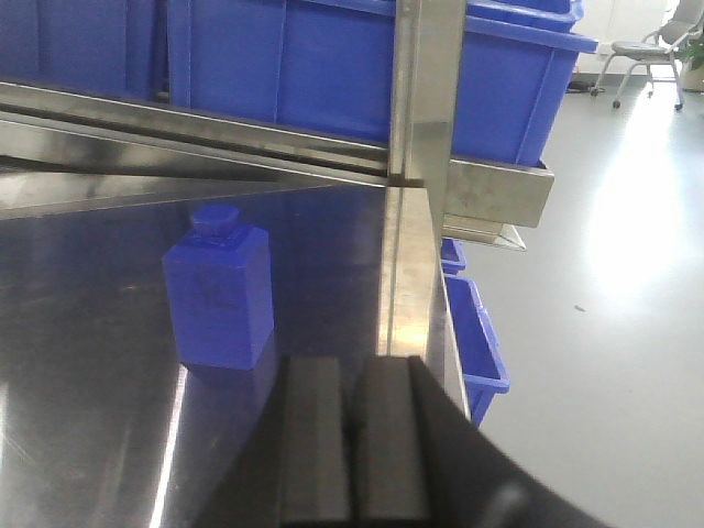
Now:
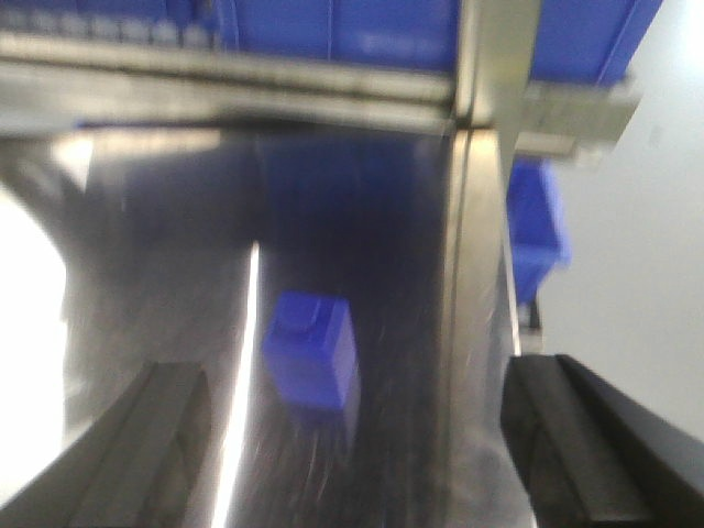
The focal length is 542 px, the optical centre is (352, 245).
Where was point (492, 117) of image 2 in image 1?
[422, 178]
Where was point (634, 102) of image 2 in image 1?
[551, 179]
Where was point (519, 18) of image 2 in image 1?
[442, 78]
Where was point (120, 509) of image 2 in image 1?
on the gripper
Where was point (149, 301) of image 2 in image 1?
[42, 281]
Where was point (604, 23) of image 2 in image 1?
[515, 111]
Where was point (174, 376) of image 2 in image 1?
on the gripper
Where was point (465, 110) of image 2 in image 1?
[399, 169]
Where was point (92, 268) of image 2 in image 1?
out of view
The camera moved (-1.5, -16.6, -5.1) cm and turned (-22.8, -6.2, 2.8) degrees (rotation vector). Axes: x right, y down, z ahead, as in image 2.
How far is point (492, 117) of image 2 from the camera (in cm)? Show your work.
In image 1: (422, 178)
Lens distortion: small
Corrected for the turn = (422, 178) rotated by (22.8, 6.2, -2.8) degrees = (489, -76)
Shift in y = -76 − 117 = -193 px
Pixels from centre = -76 − 245 = -321 px
Depth = (focal length × move down − pixels from centre × move ahead) ÷ shift = (542 × (-16.6) − (-321) × (-5.1)) ÷ (-193) = (-8997.2 − 1637.1) ÷ (-193) = -10634.3 ÷ (-193) = 55.1 cm
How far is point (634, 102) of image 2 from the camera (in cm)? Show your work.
In image 1: (551, 179)
Lens distortion: small
Corrected for the turn = (551, 179) rotated by (22.8, 6.2, -2.8) degrees = (648, -90)
Shift in y = -90 − 102 = -192 px
Pixels from centre = -90 − 245 = -335 px
Depth = (focal length × move down − pixels from centre × move ahead) ÷ shift = (542 × (-16.6) − (-335) × (-5.1)) ÷ (-192) = (-8997.2 − 1708.5) ÷ (-192) = -10705.7 ÷ (-192) = 55.8 cm
